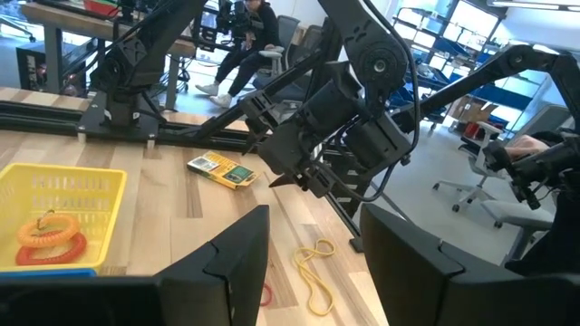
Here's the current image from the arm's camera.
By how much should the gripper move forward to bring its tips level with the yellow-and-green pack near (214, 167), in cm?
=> approximately 38.9 cm
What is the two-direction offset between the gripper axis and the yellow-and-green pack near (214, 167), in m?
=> 0.148 m left and 0.123 m down
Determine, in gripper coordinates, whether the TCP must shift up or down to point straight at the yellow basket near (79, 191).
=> down
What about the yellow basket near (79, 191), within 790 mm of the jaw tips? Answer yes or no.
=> yes
